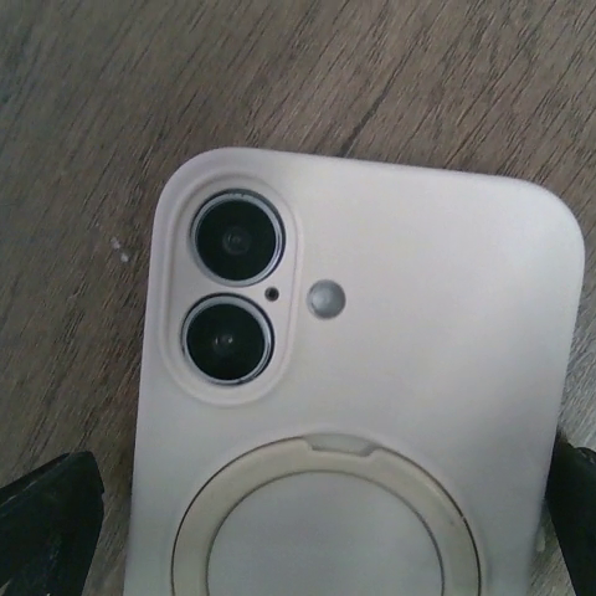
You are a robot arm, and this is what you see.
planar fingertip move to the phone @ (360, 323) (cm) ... right: 0.6, up: 3.3
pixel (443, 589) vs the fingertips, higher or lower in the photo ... lower
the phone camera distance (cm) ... 8.4
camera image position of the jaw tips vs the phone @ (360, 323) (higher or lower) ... lower
